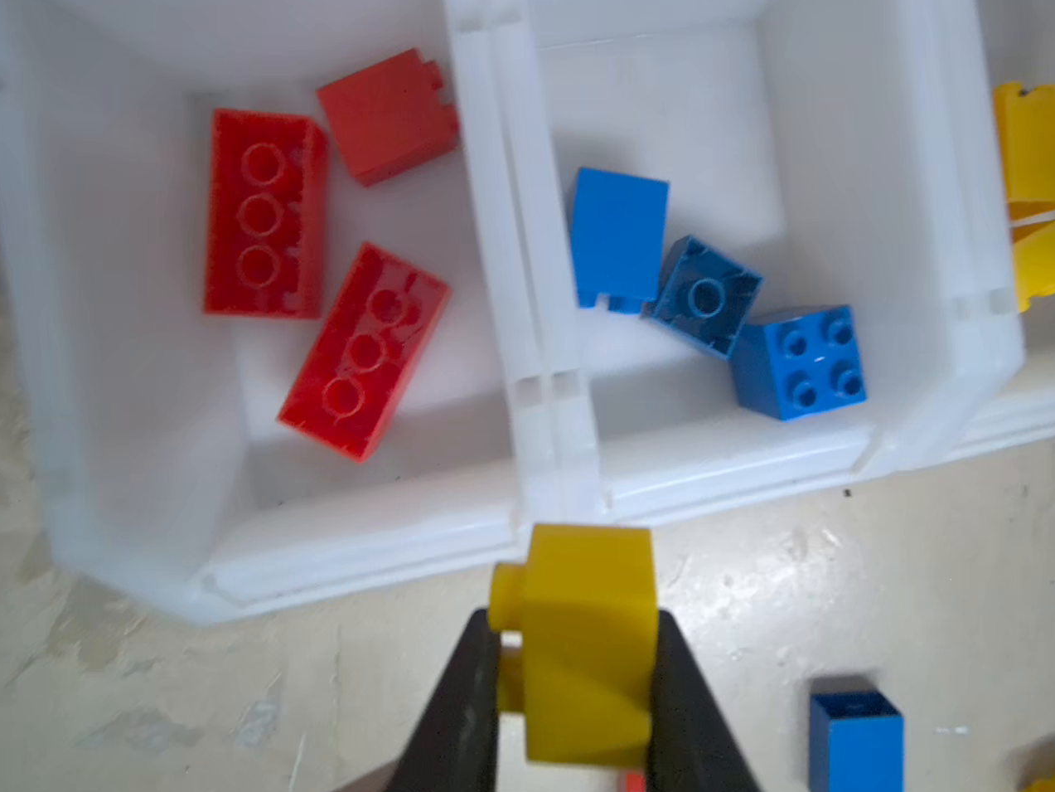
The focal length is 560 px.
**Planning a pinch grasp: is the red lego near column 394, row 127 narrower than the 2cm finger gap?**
No

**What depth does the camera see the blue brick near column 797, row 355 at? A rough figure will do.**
Approximately 18cm

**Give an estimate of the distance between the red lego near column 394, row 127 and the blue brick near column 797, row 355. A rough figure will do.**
Approximately 16cm

